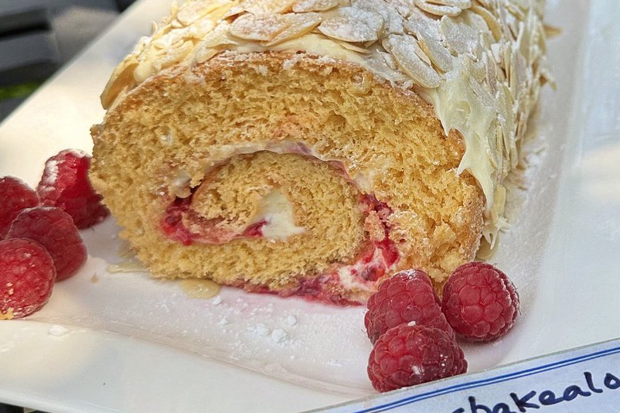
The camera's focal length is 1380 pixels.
### What distance is the raspberry located at (413, 357) from the camera at?
Approximately 0.288 meters

### How far apart are the swiss roll cake located at (340, 80) and the red raspberry cluster located at (33, 233) in real space, point to point?
Approximately 0.083 meters

